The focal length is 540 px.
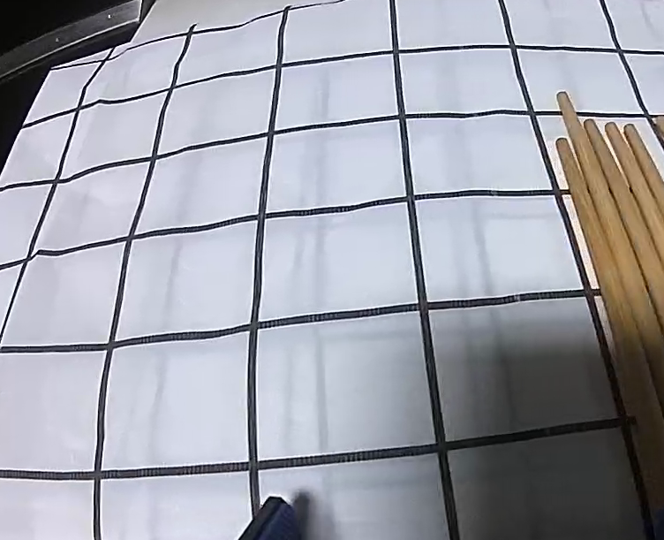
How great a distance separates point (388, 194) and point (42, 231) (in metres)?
0.130

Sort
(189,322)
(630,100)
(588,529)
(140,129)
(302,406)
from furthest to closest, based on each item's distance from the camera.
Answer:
(140,129) > (630,100) > (189,322) > (302,406) > (588,529)

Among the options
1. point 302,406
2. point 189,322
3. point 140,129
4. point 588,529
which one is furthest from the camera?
point 140,129

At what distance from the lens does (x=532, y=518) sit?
10.7 centimetres

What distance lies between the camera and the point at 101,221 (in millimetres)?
184

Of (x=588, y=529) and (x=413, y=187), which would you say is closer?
(x=588, y=529)

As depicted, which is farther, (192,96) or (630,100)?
(192,96)

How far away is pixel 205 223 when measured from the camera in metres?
0.174

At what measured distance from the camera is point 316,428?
13.0 cm

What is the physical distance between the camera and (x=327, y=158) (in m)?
0.181

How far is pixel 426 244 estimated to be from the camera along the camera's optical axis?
15.5 cm

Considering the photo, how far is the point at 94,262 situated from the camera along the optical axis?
6.81 inches

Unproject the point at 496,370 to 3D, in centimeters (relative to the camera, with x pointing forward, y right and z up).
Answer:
(13.0, 4.1, -2.5)

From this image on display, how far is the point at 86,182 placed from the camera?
7.76 inches

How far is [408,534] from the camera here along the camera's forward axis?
4.37 inches

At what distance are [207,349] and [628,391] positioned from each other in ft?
0.372

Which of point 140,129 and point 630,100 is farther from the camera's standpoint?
point 140,129

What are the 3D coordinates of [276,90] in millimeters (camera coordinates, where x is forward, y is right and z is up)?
(204, -24, 70)

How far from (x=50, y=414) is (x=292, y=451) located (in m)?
0.078

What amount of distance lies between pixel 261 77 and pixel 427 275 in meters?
0.115

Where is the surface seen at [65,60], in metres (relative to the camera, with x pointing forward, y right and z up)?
(0.289, -0.171, 0.132)
